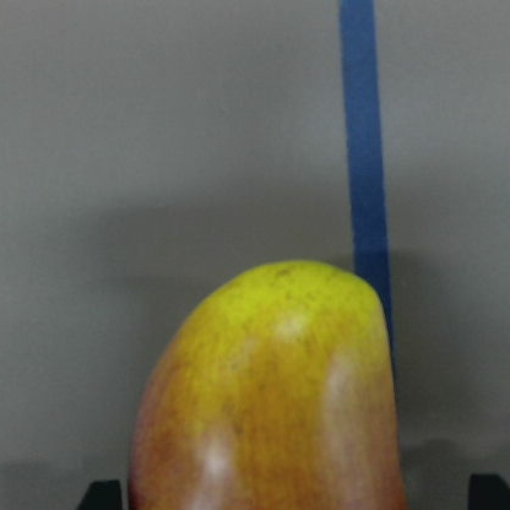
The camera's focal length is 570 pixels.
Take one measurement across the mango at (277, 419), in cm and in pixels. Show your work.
Actual span ≈ 5.6 cm
Edges: (139, 419), (396, 419)
Span in pixels = 396 − 139 = 257 px
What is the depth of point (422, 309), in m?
0.163
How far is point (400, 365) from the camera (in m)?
0.163
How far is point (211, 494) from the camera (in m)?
0.108
